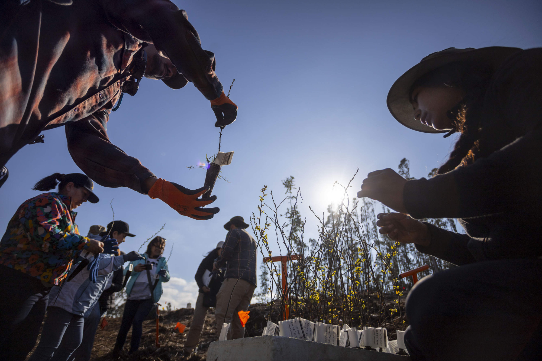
Quick one: the black and orange work glove at column 183, row 199 or the black baseball cap at column 83, row 184, which is farther out from the camera?
1. the black baseball cap 2. the black and orange work glove
1
